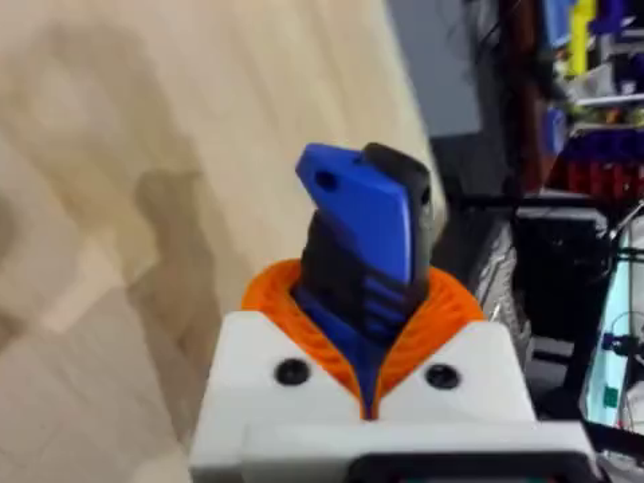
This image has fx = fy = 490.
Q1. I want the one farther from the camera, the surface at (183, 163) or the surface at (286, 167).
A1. I'd go with the surface at (286, 167).

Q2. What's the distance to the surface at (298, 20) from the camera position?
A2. About 33.5 cm from the camera.

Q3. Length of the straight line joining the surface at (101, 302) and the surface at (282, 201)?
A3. It's about 13.4 cm.

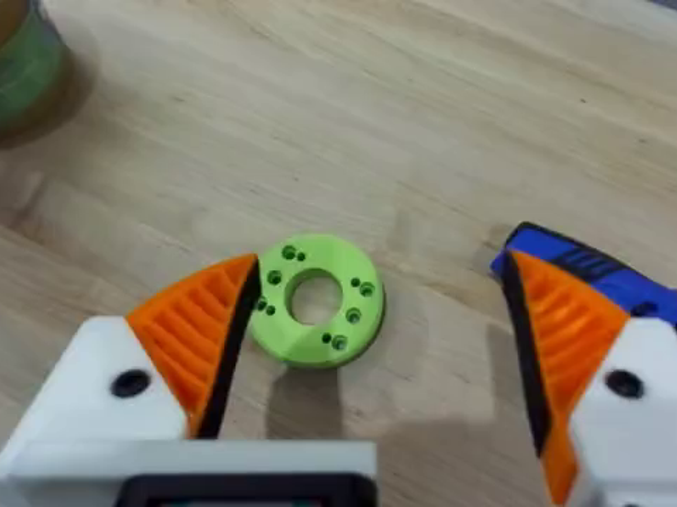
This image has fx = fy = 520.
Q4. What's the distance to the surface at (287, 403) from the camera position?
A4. About 33.2 cm from the camera.

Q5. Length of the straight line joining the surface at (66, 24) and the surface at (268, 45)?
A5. It's about 18.1 cm.

